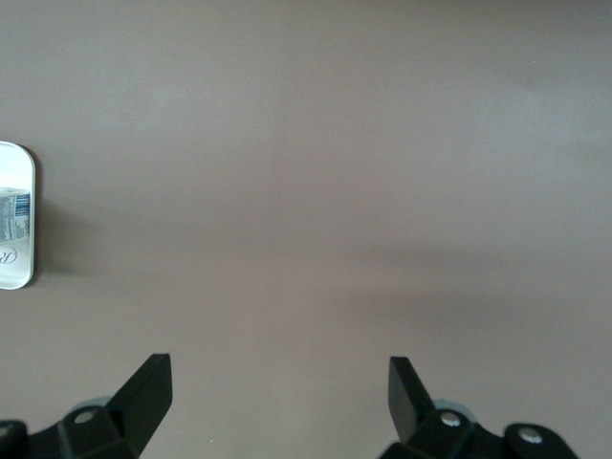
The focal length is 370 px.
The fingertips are 15.7 inches off the table.
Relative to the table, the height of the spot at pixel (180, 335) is 0.0 inches.
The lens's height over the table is 21.6 inches.
